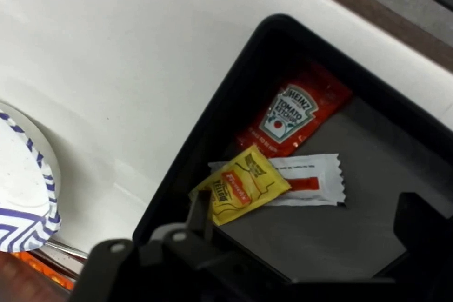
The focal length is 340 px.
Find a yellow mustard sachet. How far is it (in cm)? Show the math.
Location: (247, 183)
Edge pixels: (222, 167), (253, 209)
Span in pixels = √((253 − 222)² + (209 − 167)²) = 52 px
Actual span ≈ 3.6 cm
Distance = focal length × actual span / span in pixels = 340 × 3.6 / 52 = 23.5 cm
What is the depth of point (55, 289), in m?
0.35
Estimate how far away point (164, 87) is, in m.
0.23
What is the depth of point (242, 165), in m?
0.22
